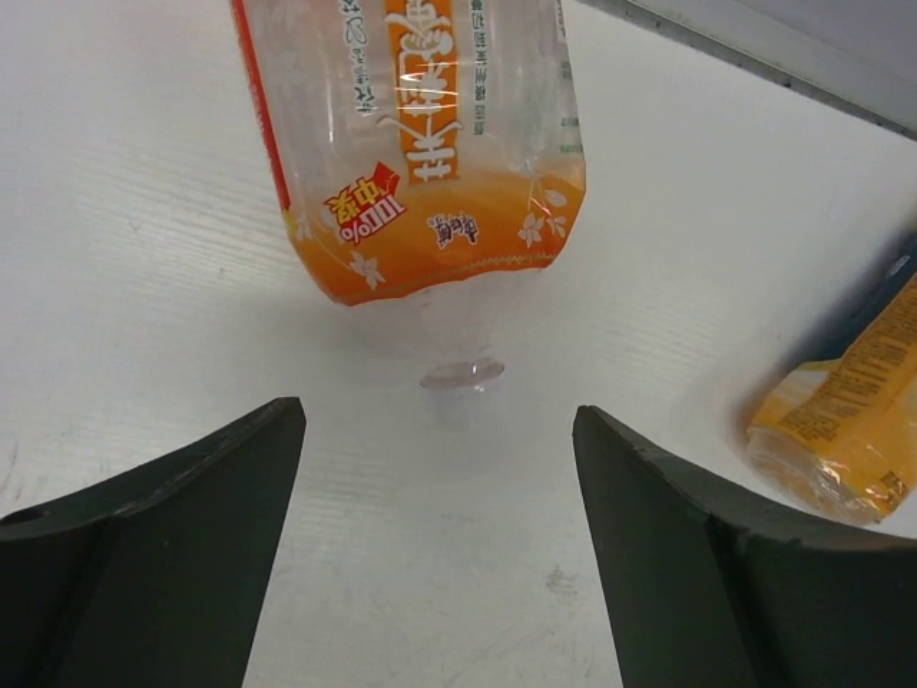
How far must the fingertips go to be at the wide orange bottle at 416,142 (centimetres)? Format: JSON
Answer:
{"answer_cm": 7.5}
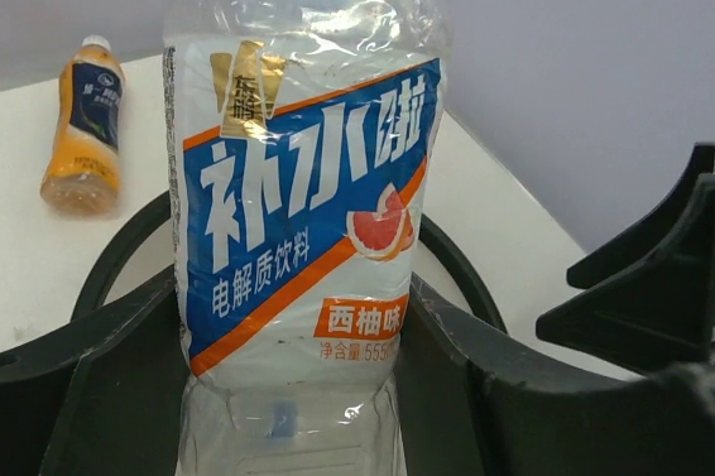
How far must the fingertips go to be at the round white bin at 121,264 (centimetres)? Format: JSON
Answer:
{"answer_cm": 9.1}
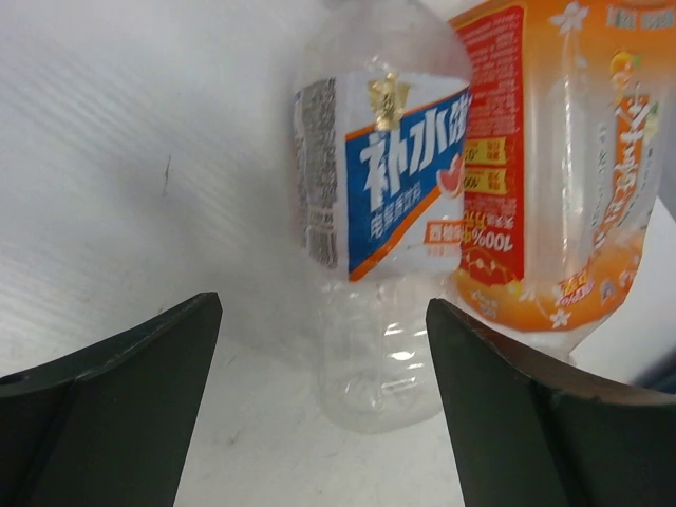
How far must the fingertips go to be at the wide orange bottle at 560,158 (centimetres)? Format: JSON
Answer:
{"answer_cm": 10.6}
